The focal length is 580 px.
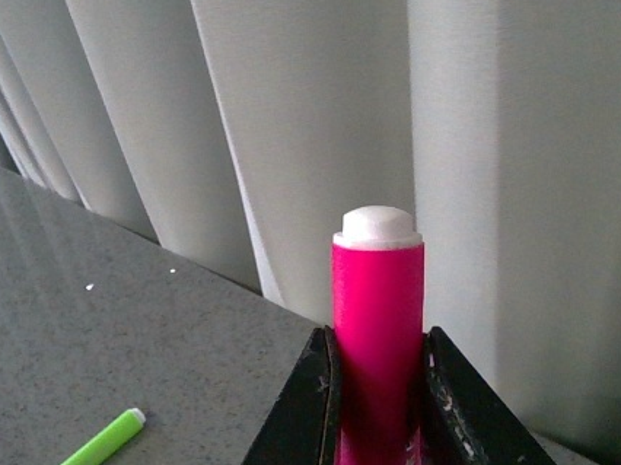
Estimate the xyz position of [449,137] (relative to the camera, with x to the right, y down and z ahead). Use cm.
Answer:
(6.1, -4.2, 25.4)

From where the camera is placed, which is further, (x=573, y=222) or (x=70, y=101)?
(x=70, y=101)

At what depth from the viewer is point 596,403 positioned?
14.25 inches

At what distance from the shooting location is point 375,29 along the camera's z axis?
0.299m

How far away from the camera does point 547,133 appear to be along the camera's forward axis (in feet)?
0.825

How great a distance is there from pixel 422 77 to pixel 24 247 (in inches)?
20.40

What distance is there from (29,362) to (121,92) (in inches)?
8.97

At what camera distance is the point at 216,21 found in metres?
0.302

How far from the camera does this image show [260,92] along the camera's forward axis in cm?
32.8

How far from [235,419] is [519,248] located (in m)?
0.217

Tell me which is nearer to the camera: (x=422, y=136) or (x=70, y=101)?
(x=422, y=136)

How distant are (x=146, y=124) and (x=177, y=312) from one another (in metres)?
0.158

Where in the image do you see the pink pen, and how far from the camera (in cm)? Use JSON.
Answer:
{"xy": [379, 296], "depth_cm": 8.8}

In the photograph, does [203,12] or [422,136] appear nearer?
[422,136]

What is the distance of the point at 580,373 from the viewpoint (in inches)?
14.10

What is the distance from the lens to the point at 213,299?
494 millimetres

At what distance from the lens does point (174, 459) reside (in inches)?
14.50

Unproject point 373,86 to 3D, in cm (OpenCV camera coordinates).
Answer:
(3.6, -8.2, 32.3)
